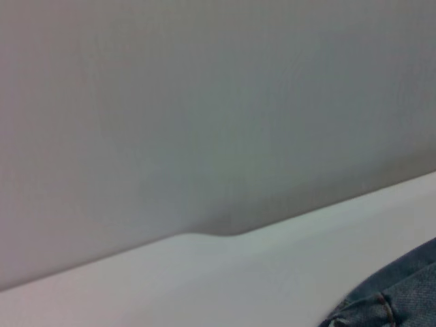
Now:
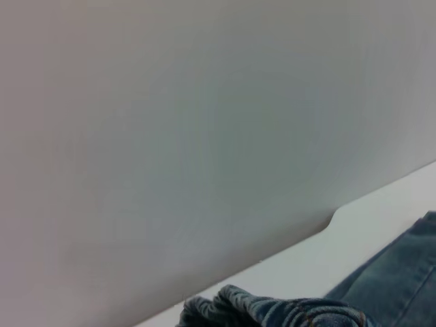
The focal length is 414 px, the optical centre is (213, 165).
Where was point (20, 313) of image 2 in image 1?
[150, 189]
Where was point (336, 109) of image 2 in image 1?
out of view
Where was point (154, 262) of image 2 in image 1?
[297, 153]
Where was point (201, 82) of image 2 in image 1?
out of view
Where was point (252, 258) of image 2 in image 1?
[407, 168]
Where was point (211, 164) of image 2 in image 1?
[390, 29]
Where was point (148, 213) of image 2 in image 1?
[302, 87]
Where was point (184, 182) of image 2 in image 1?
[352, 49]
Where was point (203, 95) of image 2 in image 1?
out of view
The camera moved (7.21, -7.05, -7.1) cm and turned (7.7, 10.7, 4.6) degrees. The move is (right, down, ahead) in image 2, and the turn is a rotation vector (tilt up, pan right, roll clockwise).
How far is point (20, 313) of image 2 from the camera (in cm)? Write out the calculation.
Same point in image 1: (150, 189)
Lens distortion: small
Corrected for the turn = (150, 189) rotated by (-7.7, -10.7, -4.6) degrees = (70, 257)
Disparity in y = 257 - 313 = -56 px
Pixels from centre = 257 - 165 = 92 px
Depth = (focal length * move down - pixels from centre * move ahead) / disparity = (414 * (-7.05) - 92 * (-7.1)) / (-56) = (-2918.7 - (-653.2)) / (-56) = -2265.5 / (-56) = 40.5 cm
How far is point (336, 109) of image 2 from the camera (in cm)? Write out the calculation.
Same point in image 1: out of view, so can't triangulate
Depth ~ 49.8 cm
